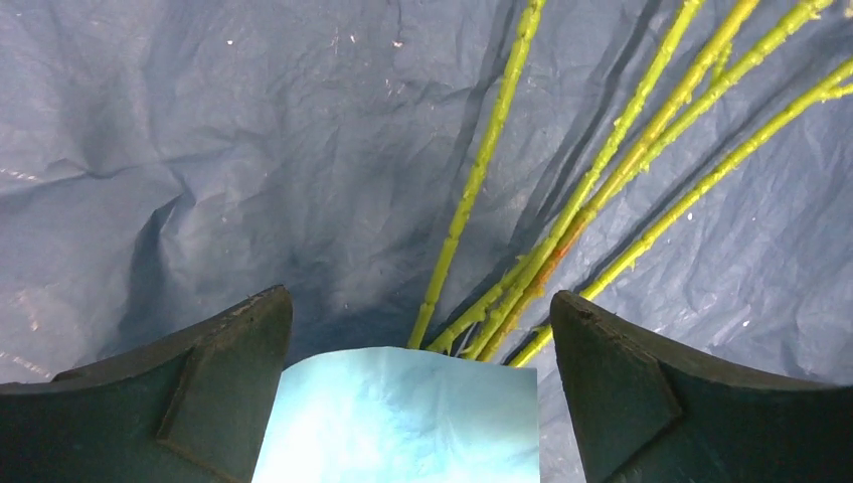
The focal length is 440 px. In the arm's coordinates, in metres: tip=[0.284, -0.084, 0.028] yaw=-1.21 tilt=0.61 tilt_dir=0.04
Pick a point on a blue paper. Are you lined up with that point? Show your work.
Blue paper: at (392, 415)
Going straight down, the gripper lands at: (410, 280)
Error right in the image ≈ -0.012 m
Error up in the image ≈ -0.036 m
Image right, in the arm's axes = (cos(yaw), sin(yaw)) = (cos(-1.21), sin(-1.21)) = (0.353, -0.936)
Image up, in the arm's axes = (-sin(yaw), cos(yaw)) = (0.936, 0.353)
Move = error right × image right + error up × image up = -0.012 × (0.353, -0.936) + (-0.036) × (0.936, 0.353) = (-0.038, -0.001) m
Target = tip + move = (0.284, -0.084) + (-0.038, -0.001) = (0.246, -0.085) m
Length of the move = √((-0.038)² + (-0.001)²) = 0.038 m
Lined up (within 0.02 m)? 0.038 ≥ 0.02, so no
